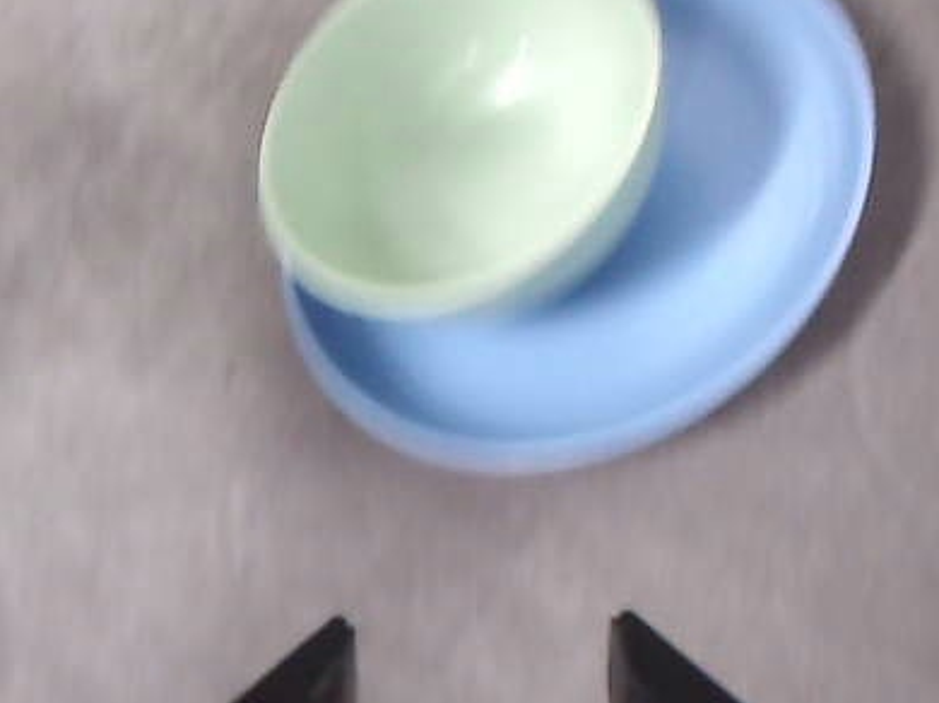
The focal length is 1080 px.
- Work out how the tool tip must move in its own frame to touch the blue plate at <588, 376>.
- right by 3.5 cm / down by 4.9 cm / forward by 22.1 cm
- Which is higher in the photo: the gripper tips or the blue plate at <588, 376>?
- the blue plate at <588, 376>
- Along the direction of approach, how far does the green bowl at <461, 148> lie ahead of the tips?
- about 29.5 cm
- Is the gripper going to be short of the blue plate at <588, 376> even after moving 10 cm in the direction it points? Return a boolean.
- true
